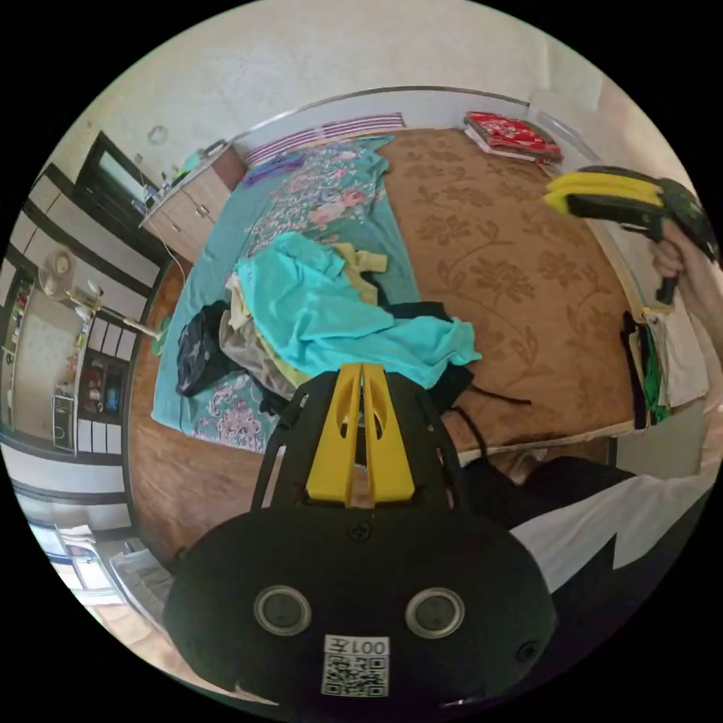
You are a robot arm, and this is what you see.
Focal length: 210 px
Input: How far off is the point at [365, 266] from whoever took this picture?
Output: 318 mm.
